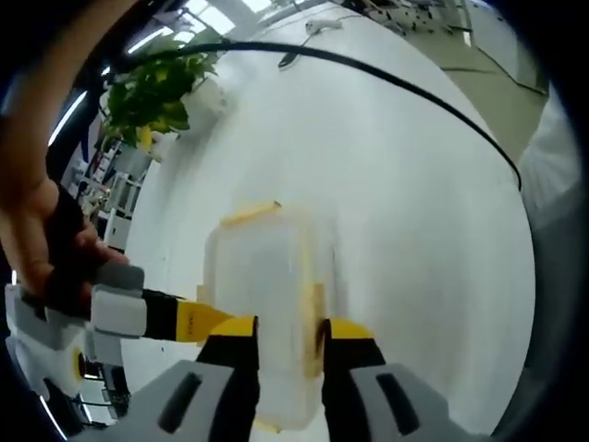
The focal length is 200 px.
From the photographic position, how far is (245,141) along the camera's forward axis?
332 mm

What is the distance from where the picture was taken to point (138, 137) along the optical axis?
320mm

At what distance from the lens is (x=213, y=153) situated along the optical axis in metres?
0.387

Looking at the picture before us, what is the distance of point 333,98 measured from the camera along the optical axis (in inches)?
10.05

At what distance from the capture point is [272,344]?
0.586 ft

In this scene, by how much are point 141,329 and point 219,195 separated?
276mm

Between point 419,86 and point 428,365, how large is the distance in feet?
1.086

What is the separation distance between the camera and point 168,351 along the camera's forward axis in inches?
10.89

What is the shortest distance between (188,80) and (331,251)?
1.627 ft

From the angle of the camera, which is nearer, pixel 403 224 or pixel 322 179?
pixel 403 224

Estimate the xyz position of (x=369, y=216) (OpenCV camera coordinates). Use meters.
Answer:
(0.071, -0.004, 0.177)

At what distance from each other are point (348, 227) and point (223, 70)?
1.076 meters

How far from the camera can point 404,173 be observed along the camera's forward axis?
0.169 meters

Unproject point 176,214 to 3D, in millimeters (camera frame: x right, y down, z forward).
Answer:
(-276, -18, 396)

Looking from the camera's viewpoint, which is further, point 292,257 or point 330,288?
point 292,257

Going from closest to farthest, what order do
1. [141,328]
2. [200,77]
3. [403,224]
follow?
[141,328]
[403,224]
[200,77]

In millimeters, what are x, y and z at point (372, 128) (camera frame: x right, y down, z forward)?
(94, -114, 205)

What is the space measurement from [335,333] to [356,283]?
82mm

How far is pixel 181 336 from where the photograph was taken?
7.9 centimetres

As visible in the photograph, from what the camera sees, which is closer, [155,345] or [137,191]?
[155,345]

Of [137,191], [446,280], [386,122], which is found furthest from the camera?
[137,191]

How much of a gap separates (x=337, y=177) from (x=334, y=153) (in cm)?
3.4

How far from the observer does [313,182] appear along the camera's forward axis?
0.222m
